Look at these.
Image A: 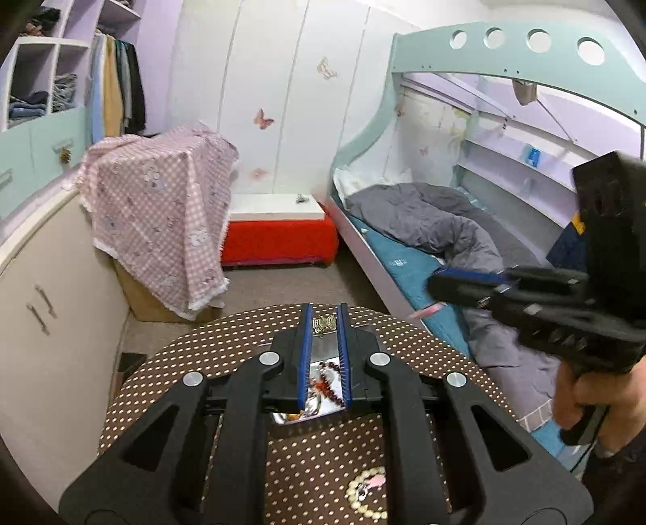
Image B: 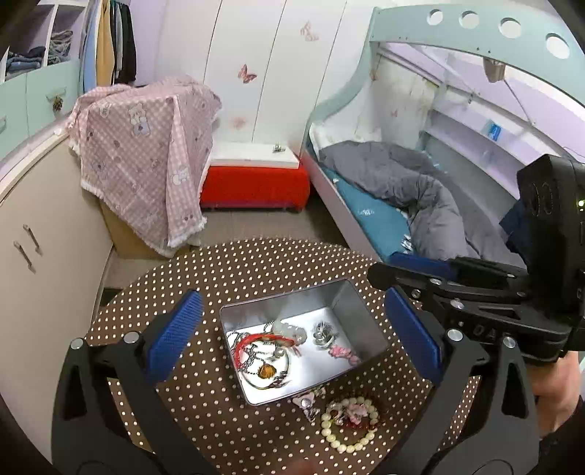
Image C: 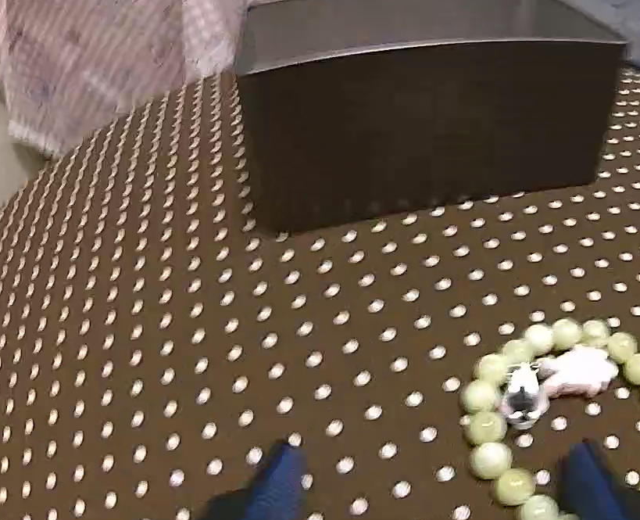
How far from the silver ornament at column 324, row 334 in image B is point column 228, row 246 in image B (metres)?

0.18

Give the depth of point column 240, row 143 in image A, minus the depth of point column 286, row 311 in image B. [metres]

1.12

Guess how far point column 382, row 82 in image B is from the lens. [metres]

1.39

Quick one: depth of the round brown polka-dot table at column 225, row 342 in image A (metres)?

0.30

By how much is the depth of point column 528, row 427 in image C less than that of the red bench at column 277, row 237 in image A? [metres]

1.29

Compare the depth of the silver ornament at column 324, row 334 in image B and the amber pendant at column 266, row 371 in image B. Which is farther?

silver ornament

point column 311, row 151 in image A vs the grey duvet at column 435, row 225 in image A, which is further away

point column 311, row 151 in image A

